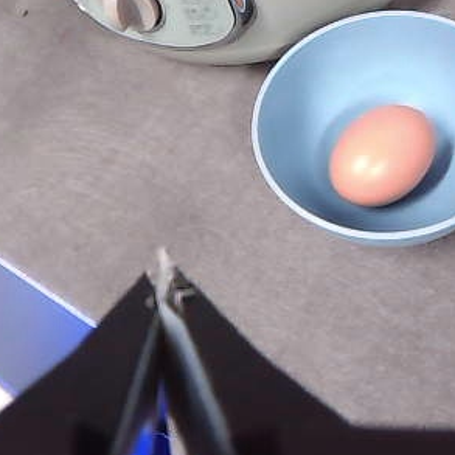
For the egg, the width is 55 mm.
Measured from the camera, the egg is 332 mm away.
